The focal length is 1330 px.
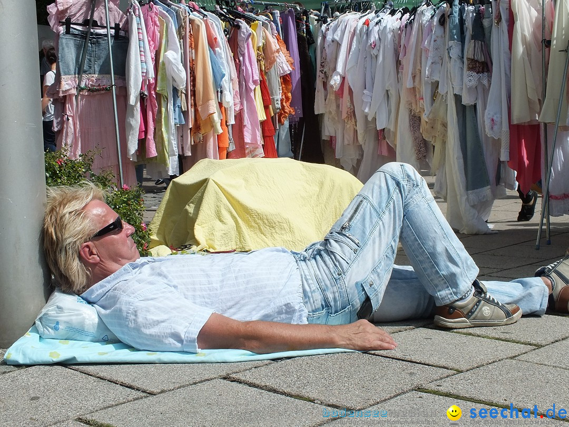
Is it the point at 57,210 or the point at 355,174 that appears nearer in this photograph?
the point at 57,210

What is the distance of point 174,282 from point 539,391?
5.52 feet

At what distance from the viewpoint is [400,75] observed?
563 inches

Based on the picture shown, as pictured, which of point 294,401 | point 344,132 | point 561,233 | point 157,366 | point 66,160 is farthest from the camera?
point 344,132

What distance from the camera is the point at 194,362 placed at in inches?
194

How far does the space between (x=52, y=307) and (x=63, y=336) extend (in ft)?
0.52

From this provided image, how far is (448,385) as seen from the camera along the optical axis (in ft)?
14.0

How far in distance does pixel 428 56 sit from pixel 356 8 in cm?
461

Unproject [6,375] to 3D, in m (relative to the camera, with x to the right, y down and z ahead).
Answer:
(-1.02, 0.59, 4.86)

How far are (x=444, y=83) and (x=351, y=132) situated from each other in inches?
135

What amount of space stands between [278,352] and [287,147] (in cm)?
1168

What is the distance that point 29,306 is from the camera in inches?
217

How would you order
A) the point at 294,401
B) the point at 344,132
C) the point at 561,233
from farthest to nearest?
the point at 344,132 → the point at 561,233 → the point at 294,401

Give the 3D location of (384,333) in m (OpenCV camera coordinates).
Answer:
(0.39, 0.47, 5.17)

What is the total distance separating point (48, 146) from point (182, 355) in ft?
34.4

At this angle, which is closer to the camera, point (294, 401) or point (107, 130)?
point (294, 401)

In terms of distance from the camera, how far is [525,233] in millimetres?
12148

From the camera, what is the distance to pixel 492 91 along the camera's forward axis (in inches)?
452

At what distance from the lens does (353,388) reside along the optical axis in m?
4.28

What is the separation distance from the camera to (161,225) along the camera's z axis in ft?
31.0

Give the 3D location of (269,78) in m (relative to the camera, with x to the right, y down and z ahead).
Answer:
(-0.17, -1.54, 15.14)

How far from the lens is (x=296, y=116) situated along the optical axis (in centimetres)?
1619

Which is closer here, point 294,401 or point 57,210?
point 294,401
